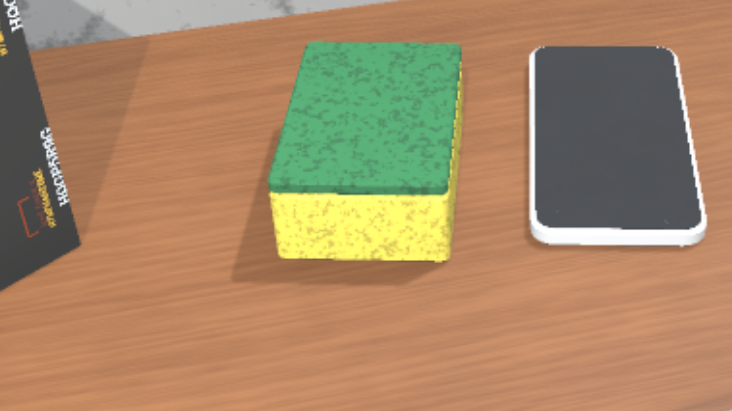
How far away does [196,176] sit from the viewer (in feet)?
1.845

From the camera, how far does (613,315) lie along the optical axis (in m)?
0.473

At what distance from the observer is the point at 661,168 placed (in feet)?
1.744

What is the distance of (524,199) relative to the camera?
0.534 meters
